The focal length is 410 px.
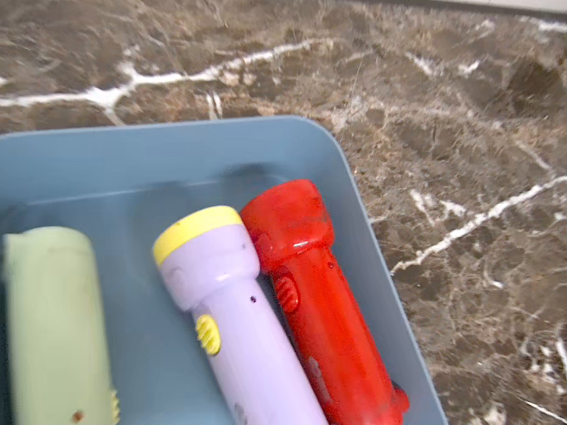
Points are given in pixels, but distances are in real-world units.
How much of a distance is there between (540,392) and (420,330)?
87mm

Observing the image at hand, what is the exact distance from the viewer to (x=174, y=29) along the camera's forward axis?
293mm

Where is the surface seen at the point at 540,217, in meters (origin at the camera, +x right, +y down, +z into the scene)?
(0.191, 0.006, 0.337)

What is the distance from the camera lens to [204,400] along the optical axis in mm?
188

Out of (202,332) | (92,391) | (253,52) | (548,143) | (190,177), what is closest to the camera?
(92,391)

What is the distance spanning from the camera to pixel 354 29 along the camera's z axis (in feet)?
1.184

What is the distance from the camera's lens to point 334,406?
0.182m

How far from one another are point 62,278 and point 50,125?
10.8cm

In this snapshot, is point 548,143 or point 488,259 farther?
point 548,143

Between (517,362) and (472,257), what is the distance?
0.068 meters

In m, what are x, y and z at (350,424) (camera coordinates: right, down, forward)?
(0.029, 0.089, 0.179)

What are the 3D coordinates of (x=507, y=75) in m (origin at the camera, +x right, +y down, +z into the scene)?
(0.193, -0.109, 0.405)

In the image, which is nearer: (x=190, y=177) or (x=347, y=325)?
(x=347, y=325)

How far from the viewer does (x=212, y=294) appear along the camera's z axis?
17.9 cm

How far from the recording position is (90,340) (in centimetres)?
15.2

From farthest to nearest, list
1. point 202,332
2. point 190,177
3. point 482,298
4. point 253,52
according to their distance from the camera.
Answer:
point 253,52 → point 482,298 → point 190,177 → point 202,332

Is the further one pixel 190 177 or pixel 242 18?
pixel 242 18

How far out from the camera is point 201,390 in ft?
0.620

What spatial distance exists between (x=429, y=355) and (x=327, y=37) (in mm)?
233

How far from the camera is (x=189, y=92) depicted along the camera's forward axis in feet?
0.895

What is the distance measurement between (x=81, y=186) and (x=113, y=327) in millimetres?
72

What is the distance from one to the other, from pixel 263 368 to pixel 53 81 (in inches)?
7.82

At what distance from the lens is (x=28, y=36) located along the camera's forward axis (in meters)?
0.249
